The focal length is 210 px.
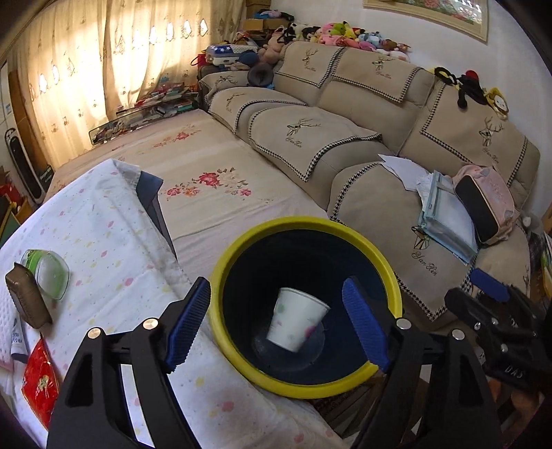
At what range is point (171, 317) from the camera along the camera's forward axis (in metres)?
0.075

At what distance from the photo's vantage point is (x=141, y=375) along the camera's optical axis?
0.043 metres

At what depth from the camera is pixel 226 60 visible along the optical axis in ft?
5.133

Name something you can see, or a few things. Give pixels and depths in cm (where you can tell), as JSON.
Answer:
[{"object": "brown packet", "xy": [28, 297]}, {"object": "white paper cup", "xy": [297, 319]}, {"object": "beige sofa", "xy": [380, 121], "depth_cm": 104.7}, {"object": "pink bag", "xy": [486, 204]}, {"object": "red packet", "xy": [40, 380]}, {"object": "green-rimmed glass container", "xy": [48, 273]}]

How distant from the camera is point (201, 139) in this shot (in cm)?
146.2

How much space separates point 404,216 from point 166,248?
0.715 metres

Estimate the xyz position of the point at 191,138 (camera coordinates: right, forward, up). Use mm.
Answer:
(-646, 1478, 703)

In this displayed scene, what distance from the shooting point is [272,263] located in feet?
1.059

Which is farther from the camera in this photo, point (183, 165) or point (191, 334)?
point (183, 165)

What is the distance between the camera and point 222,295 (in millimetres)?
230

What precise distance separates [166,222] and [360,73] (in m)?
1.484

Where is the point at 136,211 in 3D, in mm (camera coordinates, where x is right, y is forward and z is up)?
(-194, 255, 23)

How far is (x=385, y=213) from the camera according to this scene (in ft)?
2.242

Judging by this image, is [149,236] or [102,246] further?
[149,236]

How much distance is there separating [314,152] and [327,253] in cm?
68.7

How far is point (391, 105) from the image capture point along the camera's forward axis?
96.9 cm

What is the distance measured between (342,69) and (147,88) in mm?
2150

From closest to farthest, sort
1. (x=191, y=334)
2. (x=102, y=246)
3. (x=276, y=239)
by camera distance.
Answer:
1. (x=191, y=334)
2. (x=102, y=246)
3. (x=276, y=239)
